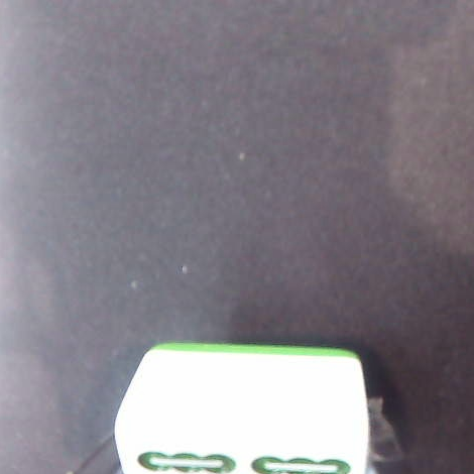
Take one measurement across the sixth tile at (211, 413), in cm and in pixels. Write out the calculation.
Real span ≈ 4.4 cm
Edges: (118, 413), (367, 413)
Span in pixels = 367 − 118 = 249 px
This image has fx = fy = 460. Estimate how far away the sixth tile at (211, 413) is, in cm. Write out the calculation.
Depth = focal length × real span / span in pixels = 460 × 4.4 / 249 = 8.1 cm
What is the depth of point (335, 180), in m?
0.107
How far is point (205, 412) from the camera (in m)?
0.080
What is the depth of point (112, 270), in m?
0.121
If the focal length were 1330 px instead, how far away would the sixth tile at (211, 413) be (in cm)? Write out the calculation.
Depth = focal length × real span / span in pixels = 1330 × 4.4 / 249 = 23.5 cm
